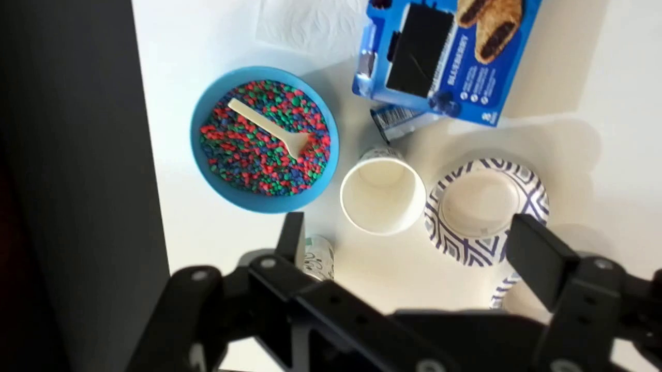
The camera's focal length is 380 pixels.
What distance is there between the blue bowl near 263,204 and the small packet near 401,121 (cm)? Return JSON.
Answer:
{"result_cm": 20.0}
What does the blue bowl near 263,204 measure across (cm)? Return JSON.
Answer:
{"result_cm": 17.5}
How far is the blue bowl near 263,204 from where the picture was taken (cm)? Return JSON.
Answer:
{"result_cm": 47.3}
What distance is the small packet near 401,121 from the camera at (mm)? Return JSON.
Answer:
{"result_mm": 469}
